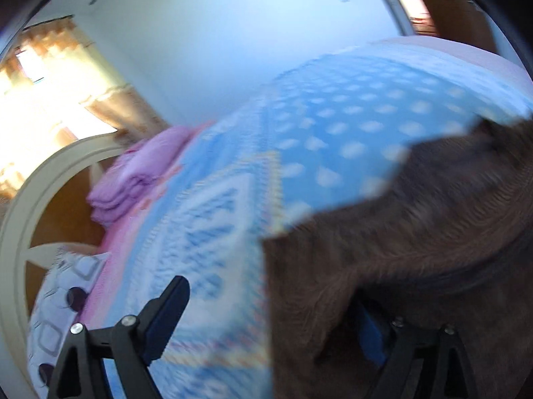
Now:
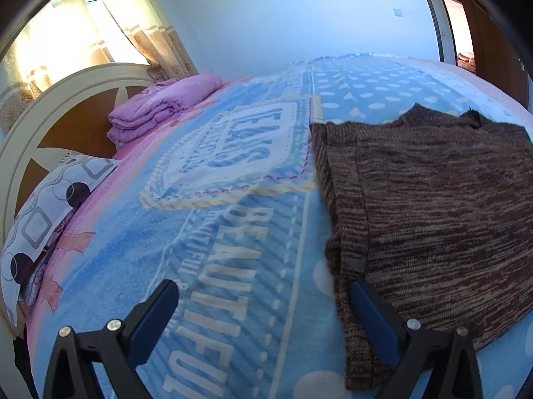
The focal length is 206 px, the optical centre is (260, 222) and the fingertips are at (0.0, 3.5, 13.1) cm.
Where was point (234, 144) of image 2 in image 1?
[192, 257]
